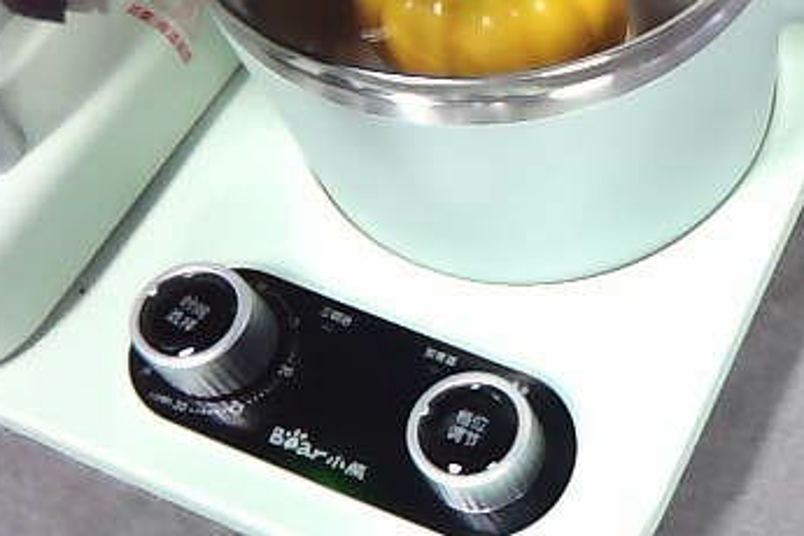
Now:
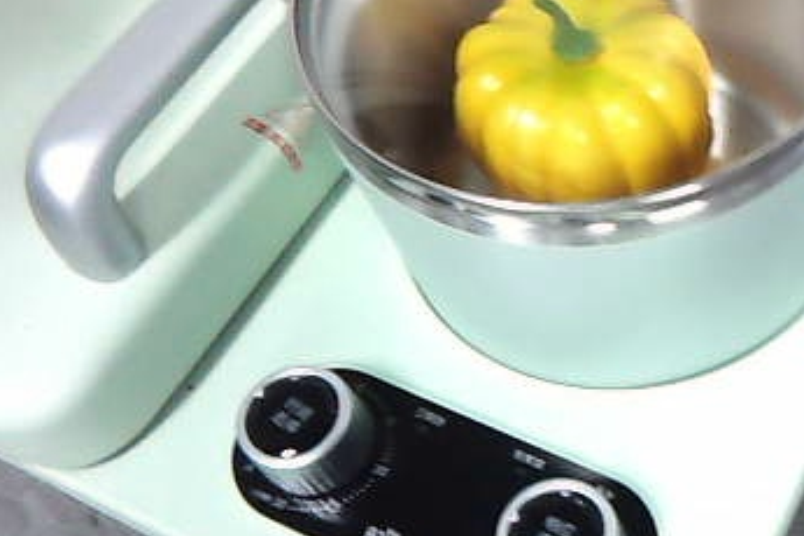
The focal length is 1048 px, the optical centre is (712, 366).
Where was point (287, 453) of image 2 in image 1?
[185, 352]
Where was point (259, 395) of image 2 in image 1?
[153, 293]
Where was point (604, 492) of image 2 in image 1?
[518, 386]
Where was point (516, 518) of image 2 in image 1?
[426, 411]
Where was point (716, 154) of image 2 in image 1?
[628, 37]
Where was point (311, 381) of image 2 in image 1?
[208, 278]
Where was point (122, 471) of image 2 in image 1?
[13, 378]
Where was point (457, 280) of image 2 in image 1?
[357, 168]
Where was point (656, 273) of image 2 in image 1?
[562, 156]
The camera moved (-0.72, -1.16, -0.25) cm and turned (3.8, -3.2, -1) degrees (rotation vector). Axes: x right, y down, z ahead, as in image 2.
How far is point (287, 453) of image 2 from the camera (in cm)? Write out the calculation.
In image 1: (185, 352)
Lens distortion: small
Corrected for the turn = (185, 352) rotated by (-3.8, 3.2, 1) degrees = (256, 413)
Disparity in y = 413 - 453 = -40 px
Pixels from centre = 413 - 366 = 47 px
Depth = (focal length × move down - pixels from centre × move ahead) / disparity = (1048 × (-1.16) - 47 × (-0.25)) / (-40) = (-1215.68 - (-11.75)) / (-40) = -1203.93 / (-40) = 30.1 cm
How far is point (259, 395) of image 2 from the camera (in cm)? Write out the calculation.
In image 1: (153, 293)
Lens distortion: small
Corrected for the turn = (153, 293) rotated by (-3.8, 3.2, 1) degrees = (228, 355)
Disparity in y = 355 - 395 = -40 px
Pixels from centre = 355 - 366 = -11 px
Depth = (focal length × move down - pixels from centre × move ahead) / disparity = (1048 × (-1.16) - (-11) × (-0.25)) / (-40) = (-1215.68 - 2.75) / (-40) = -1218.43 / (-40) = 30.5 cm
